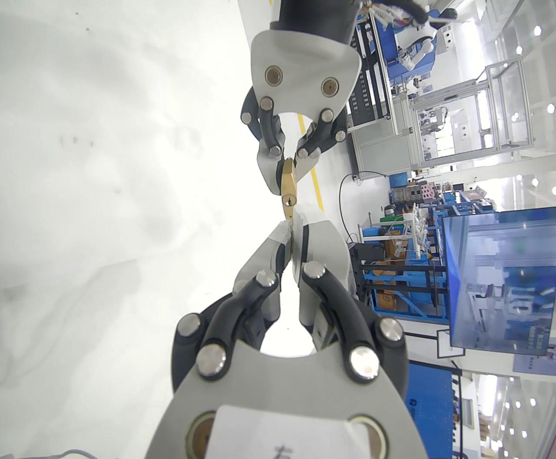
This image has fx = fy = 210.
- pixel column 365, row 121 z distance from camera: 92 inches
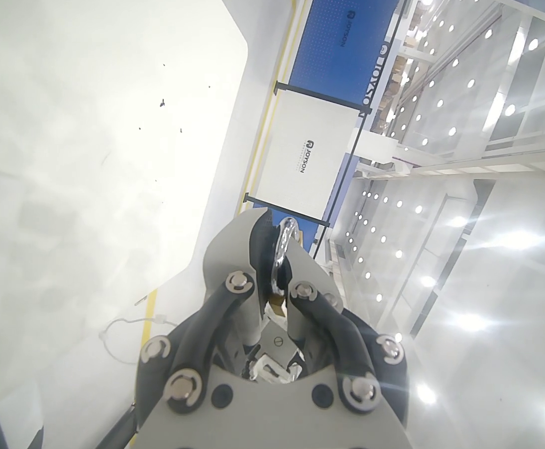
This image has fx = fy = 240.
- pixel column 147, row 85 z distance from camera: 13 inches
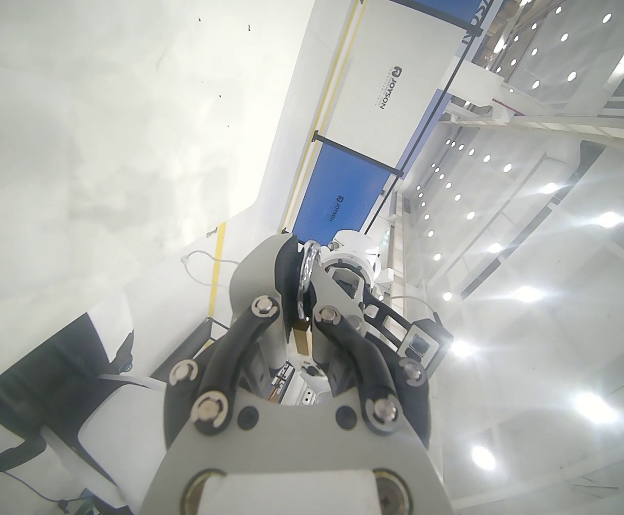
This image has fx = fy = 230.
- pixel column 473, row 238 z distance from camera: 222 inches
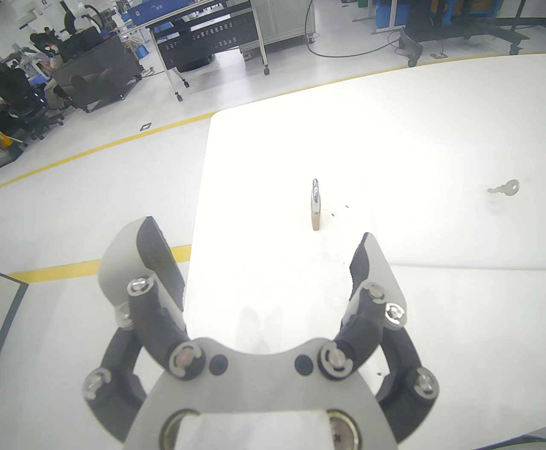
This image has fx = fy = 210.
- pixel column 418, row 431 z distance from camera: 6 inches
